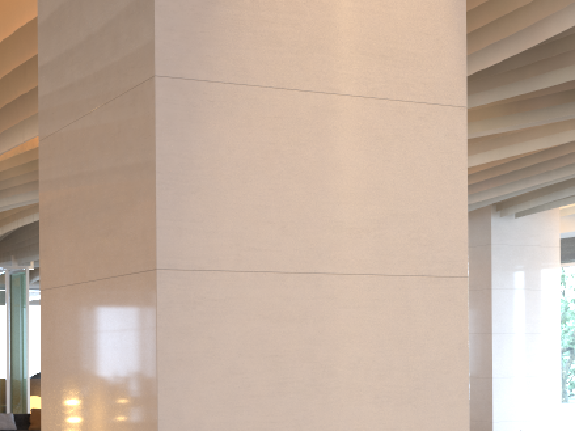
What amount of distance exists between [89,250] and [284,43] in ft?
3.40

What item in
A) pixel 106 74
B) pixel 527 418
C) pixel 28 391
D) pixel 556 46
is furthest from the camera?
pixel 28 391

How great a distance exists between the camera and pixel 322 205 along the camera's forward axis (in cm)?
407

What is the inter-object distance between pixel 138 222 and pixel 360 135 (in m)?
0.86

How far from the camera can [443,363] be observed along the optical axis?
14.0 ft

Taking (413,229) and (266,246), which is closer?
(266,246)

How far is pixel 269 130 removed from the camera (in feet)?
13.1

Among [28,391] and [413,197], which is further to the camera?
[28,391]

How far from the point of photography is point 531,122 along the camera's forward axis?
9.97 meters

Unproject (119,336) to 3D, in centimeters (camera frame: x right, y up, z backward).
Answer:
(-58, -42, -399)

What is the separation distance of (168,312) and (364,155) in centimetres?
94

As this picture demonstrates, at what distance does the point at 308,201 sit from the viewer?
4042 millimetres

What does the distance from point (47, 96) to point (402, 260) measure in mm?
1645

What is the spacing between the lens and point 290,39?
4074 mm

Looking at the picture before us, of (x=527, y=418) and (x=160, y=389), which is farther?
(x=527, y=418)

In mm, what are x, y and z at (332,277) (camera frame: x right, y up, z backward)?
(153, -215, -4057)

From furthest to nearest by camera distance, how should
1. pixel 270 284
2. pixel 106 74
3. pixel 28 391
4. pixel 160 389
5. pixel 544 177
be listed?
pixel 28 391 → pixel 544 177 → pixel 106 74 → pixel 270 284 → pixel 160 389

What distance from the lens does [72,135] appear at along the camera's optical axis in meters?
4.50

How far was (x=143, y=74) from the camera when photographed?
12.8ft

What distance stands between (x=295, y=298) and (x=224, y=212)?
1.27ft

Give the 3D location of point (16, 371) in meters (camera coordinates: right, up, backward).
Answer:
(-5.64, -3.22, -23.69)

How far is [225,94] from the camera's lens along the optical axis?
155 inches

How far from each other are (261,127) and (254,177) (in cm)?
17
